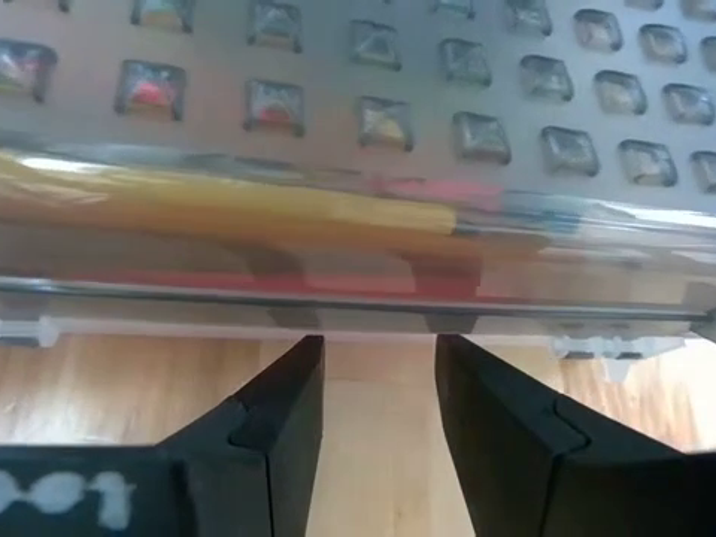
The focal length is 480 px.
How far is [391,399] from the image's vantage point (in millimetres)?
126

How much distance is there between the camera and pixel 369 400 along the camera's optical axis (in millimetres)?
124

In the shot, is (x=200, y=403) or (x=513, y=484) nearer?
(x=513, y=484)

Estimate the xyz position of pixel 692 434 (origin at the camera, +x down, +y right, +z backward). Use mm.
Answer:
(51, 102, -149)

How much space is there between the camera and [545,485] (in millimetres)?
62

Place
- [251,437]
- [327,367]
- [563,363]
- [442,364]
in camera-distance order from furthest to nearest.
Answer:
[563,363], [327,367], [442,364], [251,437]

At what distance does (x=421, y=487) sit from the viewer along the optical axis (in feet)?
0.391

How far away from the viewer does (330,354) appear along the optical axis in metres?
0.126

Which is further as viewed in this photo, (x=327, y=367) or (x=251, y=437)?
(x=327, y=367)

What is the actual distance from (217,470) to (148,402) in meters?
0.080

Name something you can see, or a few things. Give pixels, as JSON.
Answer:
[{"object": "yellow-orange pencil", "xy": [203, 200]}]

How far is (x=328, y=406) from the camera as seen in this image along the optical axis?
12.1 centimetres

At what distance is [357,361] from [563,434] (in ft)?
0.230

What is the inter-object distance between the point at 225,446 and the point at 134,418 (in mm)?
60

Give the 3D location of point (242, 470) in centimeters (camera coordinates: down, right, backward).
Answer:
(2.0, -1.1, -4.7)

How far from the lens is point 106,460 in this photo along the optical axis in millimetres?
34

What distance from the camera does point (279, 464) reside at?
0.200 feet
